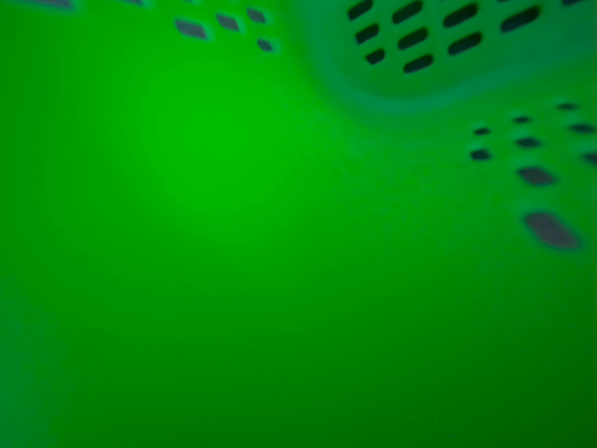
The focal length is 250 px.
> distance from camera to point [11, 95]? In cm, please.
Approx. 2.0 cm
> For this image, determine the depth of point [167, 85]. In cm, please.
Approx. 3.1 cm
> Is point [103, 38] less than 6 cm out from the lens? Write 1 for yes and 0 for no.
1
